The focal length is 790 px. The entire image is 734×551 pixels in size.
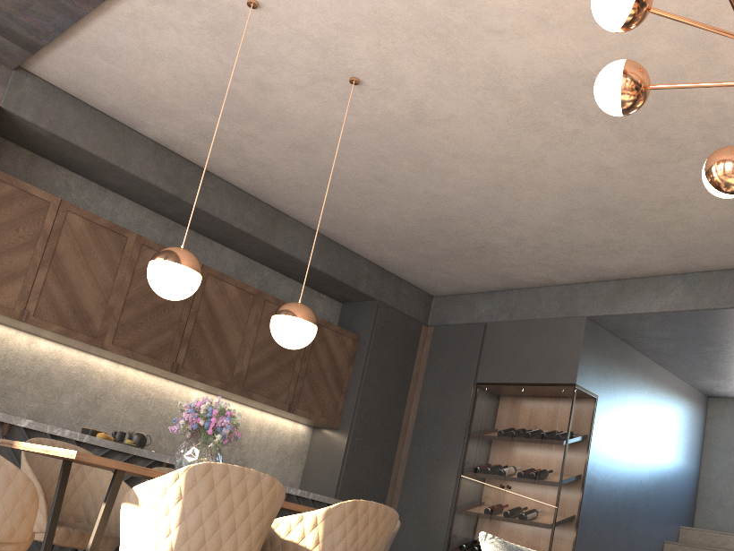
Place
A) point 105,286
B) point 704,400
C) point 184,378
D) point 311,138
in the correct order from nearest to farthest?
1. point 311,138
2. point 105,286
3. point 184,378
4. point 704,400

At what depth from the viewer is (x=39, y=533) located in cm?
339

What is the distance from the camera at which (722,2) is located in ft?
10.8

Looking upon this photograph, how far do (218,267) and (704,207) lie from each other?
372 cm

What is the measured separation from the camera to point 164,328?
5.80 metres

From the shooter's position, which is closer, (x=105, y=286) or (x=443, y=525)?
(x=105, y=286)

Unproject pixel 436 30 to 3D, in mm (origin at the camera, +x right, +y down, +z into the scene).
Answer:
(332, -1158, 3892)

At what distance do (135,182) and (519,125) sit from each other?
9.17 ft

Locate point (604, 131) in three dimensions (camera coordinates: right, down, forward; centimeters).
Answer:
(129, -78, 436)

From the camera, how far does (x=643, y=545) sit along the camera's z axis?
21.9 ft

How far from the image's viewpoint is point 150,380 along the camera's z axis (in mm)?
6057

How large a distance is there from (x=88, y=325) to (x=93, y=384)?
569mm

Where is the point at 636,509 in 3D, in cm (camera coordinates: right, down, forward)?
(234, 202, 666)

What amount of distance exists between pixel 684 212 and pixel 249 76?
2789 mm

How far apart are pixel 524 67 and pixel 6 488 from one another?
2.98m

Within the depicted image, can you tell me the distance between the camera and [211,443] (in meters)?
3.47

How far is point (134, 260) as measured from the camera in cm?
569

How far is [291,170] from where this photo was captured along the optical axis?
571 centimetres

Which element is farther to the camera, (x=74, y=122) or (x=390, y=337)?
(x=390, y=337)

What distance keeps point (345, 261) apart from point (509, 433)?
203cm

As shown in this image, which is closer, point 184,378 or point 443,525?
point 184,378

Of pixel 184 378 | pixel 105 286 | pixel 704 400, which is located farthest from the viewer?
pixel 704 400

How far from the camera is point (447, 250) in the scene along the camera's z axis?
647cm
